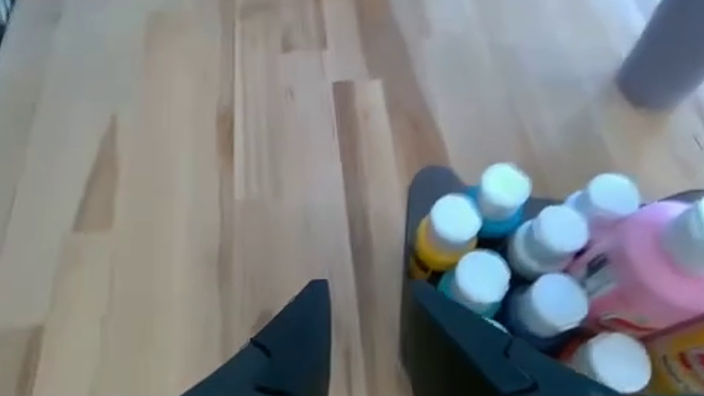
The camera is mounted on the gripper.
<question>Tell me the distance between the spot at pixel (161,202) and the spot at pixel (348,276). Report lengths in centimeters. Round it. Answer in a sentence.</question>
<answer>From the spot at pixel (161,202) to the spot at pixel (348,276) it is 16 cm.</answer>
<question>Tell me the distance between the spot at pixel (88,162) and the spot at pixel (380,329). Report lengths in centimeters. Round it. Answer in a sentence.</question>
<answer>From the spot at pixel (88,162) to the spot at pixel (380,329) it is 27 cm.</answer>
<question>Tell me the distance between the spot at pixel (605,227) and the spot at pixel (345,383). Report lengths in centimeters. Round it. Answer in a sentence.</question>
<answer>From the spot at pixel (605,227) to the spot at pixel (345,383) it is 18 cm.</answer>
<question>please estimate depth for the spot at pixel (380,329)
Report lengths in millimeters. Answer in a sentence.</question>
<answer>From the viewpoint of this photo, the spot at pixel (380,329) is 323 mm away.</answer>
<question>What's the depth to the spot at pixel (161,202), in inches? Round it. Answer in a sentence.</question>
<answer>The z-distance from the camera to the spot at pixel (161,202) is 14 in.</answer>
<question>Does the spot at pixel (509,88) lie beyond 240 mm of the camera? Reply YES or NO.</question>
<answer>YES.</answer>
